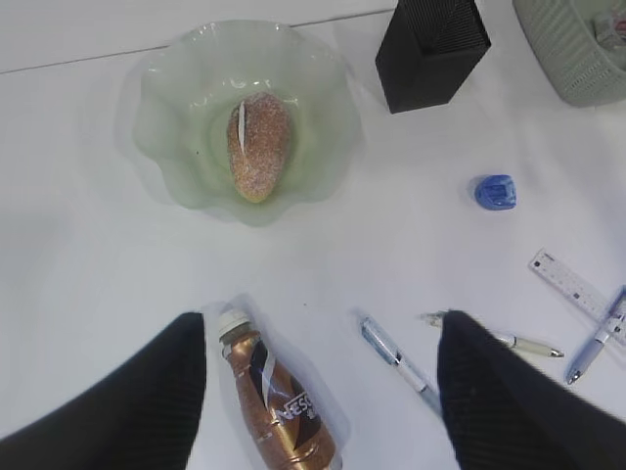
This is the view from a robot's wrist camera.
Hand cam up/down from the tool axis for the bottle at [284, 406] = down
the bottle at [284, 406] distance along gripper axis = 21.3 centimetres
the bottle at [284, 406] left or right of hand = left
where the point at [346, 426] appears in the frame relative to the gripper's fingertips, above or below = below
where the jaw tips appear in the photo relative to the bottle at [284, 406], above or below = above
